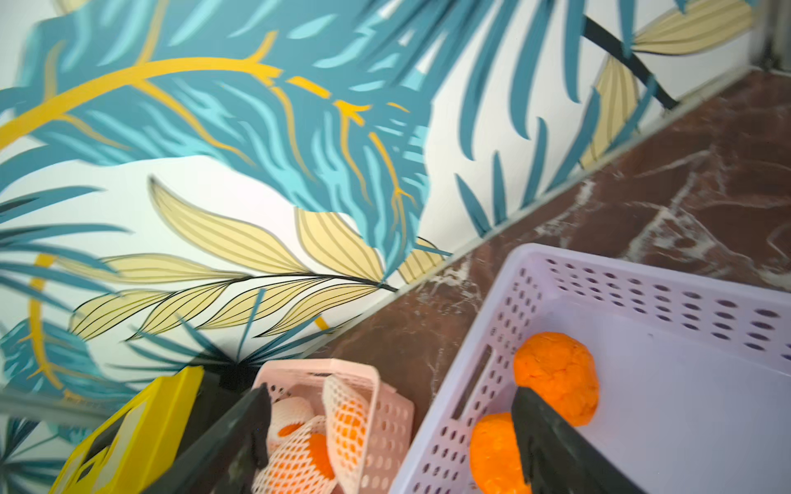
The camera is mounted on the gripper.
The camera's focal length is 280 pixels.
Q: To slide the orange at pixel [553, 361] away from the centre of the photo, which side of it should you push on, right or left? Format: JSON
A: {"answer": "left"}
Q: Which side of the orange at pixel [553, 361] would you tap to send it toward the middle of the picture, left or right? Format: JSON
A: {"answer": "right"}
